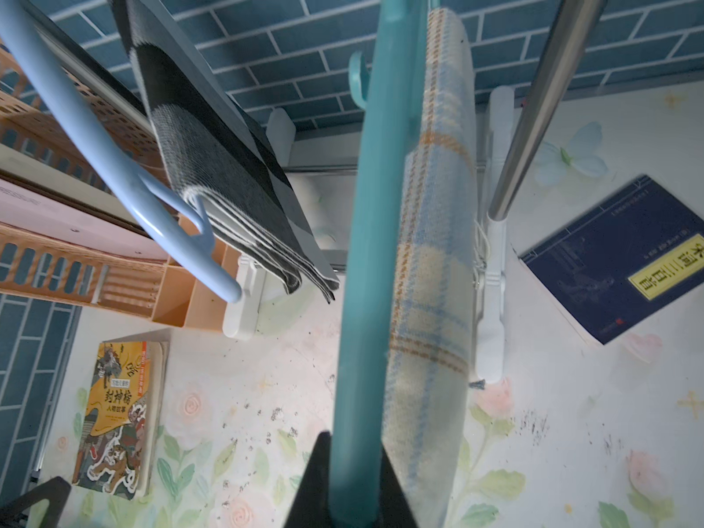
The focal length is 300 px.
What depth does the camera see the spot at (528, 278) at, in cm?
about 41.4 centimetres
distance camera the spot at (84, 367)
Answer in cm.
about 55.7 centimetres
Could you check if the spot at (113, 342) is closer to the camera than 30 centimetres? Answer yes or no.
no
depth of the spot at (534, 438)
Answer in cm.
about 36.3 centimetres
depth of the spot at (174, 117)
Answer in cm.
about 19.9 centimetres
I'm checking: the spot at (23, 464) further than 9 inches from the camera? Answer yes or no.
yes
